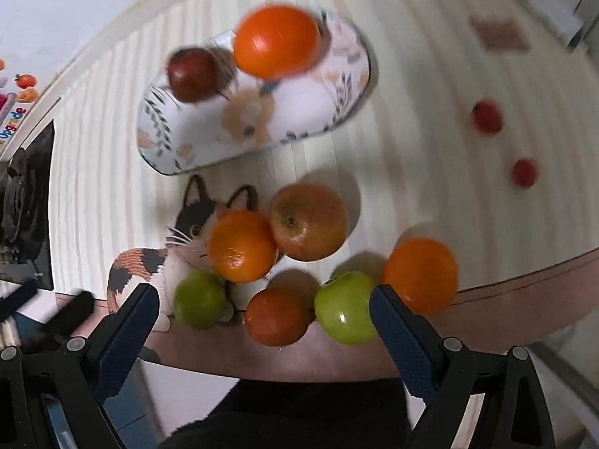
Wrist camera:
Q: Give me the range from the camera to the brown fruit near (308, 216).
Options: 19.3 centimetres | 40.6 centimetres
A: 19.3 centimetres
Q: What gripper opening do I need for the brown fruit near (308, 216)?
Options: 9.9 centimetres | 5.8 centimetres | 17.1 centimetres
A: 5.8 centimetres
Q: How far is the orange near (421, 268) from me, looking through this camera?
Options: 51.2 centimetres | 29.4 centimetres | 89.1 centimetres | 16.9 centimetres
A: 16.9 centimetres
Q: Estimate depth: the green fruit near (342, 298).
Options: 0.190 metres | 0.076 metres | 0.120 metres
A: 0.190 metres
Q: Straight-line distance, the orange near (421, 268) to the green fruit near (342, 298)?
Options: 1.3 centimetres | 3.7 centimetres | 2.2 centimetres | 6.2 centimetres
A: 6.2 centimetres
